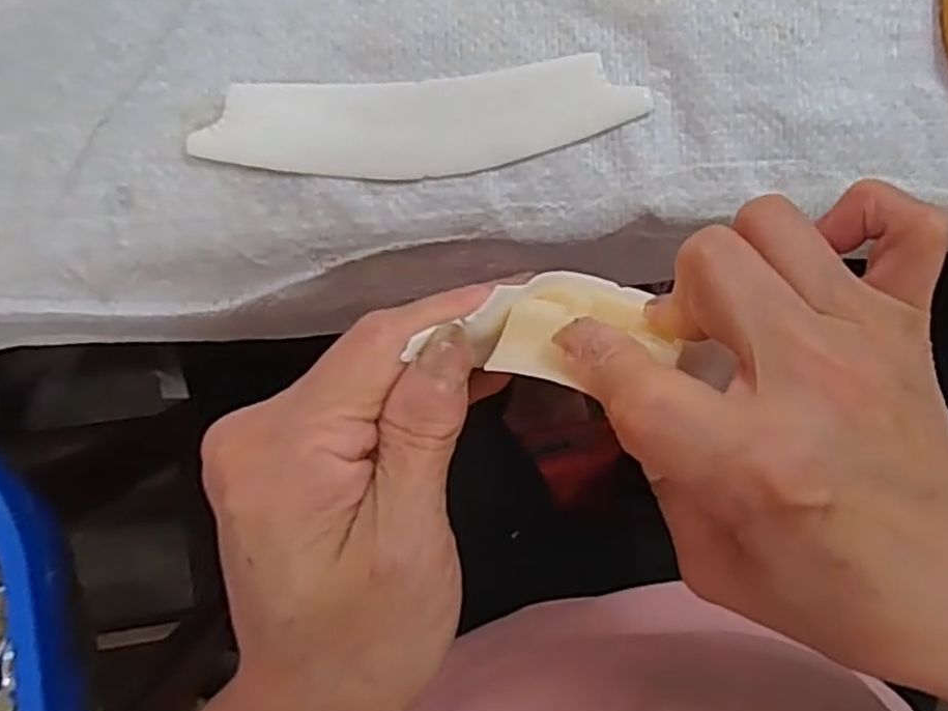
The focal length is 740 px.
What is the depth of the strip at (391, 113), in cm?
26.3
